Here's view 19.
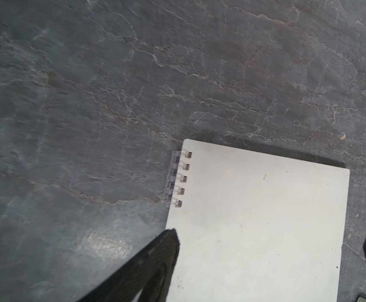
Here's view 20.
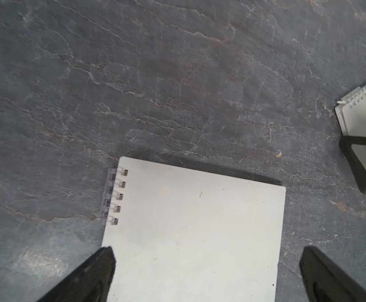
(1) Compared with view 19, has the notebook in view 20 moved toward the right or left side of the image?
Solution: Left.
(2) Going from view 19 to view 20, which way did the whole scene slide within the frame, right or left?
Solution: Left.
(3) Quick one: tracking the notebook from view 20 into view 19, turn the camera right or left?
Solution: Right.
